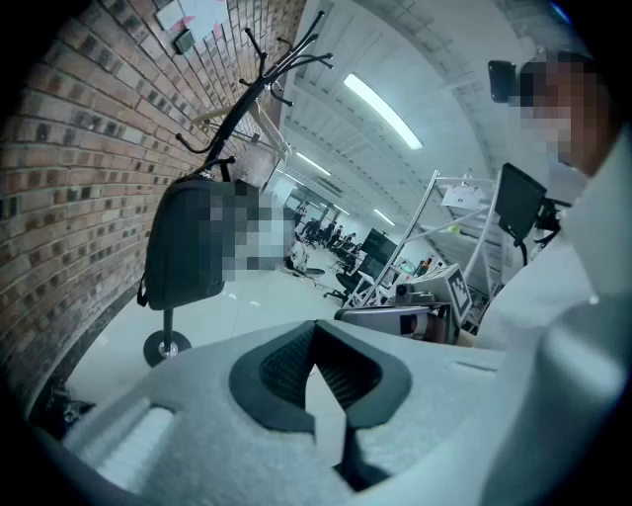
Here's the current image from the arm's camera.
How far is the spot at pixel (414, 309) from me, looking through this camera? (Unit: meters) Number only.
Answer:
0.140
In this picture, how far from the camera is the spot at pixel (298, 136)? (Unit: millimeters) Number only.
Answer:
3370
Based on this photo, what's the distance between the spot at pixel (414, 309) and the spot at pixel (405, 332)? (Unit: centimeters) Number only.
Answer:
2.7
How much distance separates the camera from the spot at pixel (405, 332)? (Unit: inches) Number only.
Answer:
5.5
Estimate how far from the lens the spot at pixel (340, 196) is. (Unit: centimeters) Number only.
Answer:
407.5
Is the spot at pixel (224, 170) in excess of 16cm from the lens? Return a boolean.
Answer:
True
